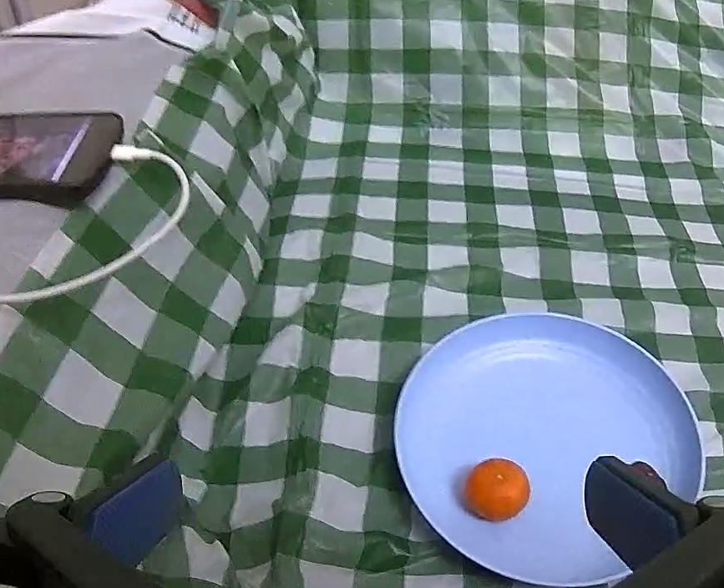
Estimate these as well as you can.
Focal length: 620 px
Please tell me the depth of the phone at (2, 156) as seen from the camera. A rough figure will do. Write numbers in words.
Thirty-two centimetres
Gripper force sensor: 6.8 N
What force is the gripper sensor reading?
The gripper force sensor reads 6.8 N.
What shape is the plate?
The plate is round.
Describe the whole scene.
A green and white checked cloth covers most of the view, with a light blue plate holding a small orange fruit at the lower right. A dark phone with a white cable plugged in lies at the left. Two gripper fingers with dark blue pads show at the bottom edge.
Report the depth value at the light blue plate at (540, 372). A rough figure will do. Write numbers in words.
Forty-two centimetres
Please give distance of the orange mandarin at (496, 489) from the light blue plate at (540, 372). A rough figure will do. Write numbers in words.
Eleven centimetres
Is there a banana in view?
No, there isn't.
